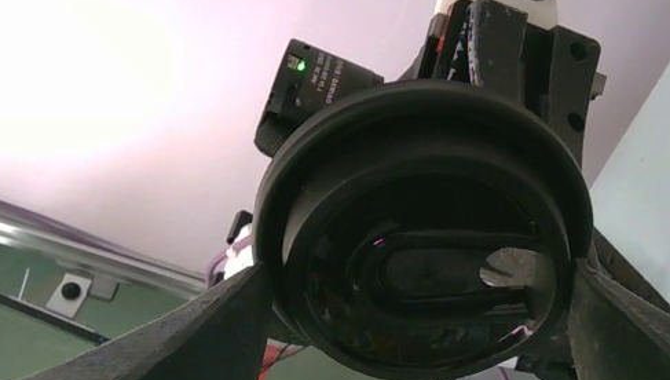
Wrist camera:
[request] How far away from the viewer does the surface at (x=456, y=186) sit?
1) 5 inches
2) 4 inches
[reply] 1) 5 inches
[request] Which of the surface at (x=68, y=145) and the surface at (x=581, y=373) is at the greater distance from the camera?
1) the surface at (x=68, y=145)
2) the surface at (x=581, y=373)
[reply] 1) the surface at (x=68, y=145)
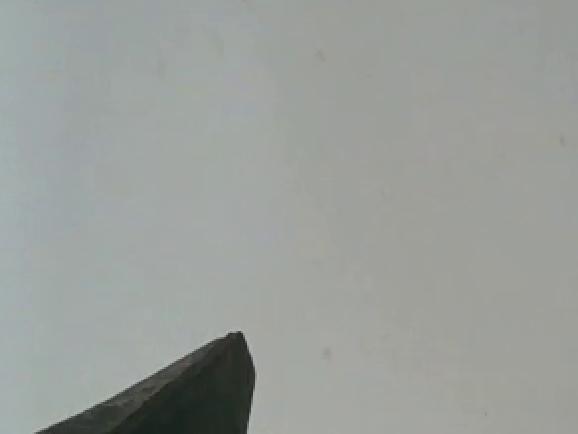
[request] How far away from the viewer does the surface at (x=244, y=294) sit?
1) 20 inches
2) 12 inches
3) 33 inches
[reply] 1) 20 inches
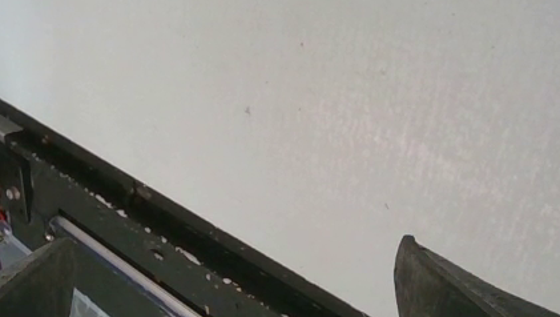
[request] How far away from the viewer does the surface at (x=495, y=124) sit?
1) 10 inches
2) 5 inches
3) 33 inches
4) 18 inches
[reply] 1) 10 inches
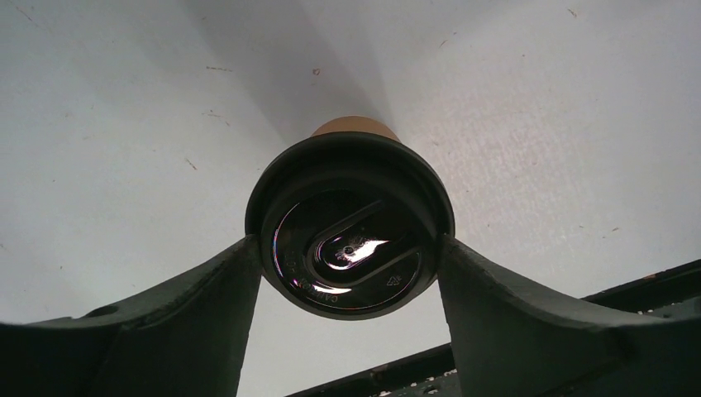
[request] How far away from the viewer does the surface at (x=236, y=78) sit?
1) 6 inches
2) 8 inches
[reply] 2) 8 inches
